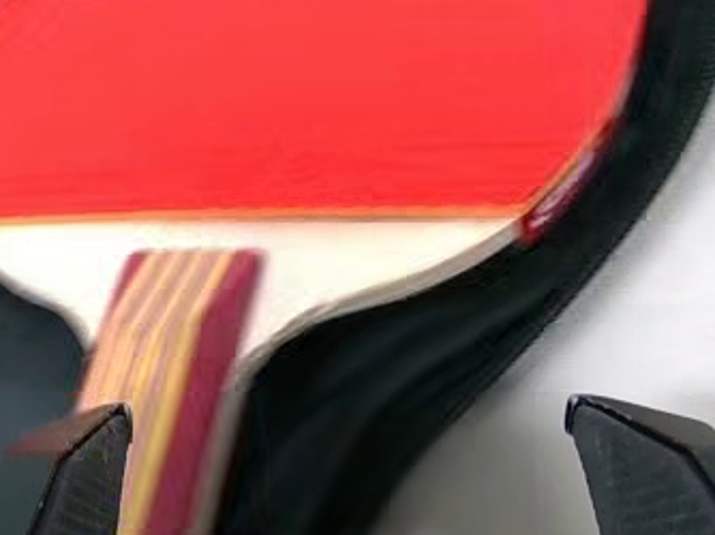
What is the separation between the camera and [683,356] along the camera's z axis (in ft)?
0.484

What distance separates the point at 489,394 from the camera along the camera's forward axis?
0.149 m

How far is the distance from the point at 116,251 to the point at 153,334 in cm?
2.8

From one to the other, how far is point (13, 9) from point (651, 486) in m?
0.185

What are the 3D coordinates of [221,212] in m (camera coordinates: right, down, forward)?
(-0.025, -0.010, 0.157)

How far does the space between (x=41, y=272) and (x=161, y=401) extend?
0.153 ft

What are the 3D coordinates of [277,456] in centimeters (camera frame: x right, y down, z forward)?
(-1.3, 3.1, 13.6)

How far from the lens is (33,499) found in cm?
6.9

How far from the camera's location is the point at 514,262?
14.9 centimetres

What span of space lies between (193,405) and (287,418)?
17 millimetres

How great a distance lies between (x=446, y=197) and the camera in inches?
5.86

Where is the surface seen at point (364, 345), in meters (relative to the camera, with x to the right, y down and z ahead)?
(0.001, 0.013, 0.143)

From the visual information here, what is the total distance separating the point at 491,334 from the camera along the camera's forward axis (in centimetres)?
14.6

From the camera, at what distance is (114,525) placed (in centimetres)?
9.3

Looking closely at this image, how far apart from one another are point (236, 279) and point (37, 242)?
4.9cm

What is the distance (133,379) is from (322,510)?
3.7 cm

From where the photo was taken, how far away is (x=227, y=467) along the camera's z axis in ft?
0.426

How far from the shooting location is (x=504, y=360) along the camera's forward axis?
14.7 centimetres
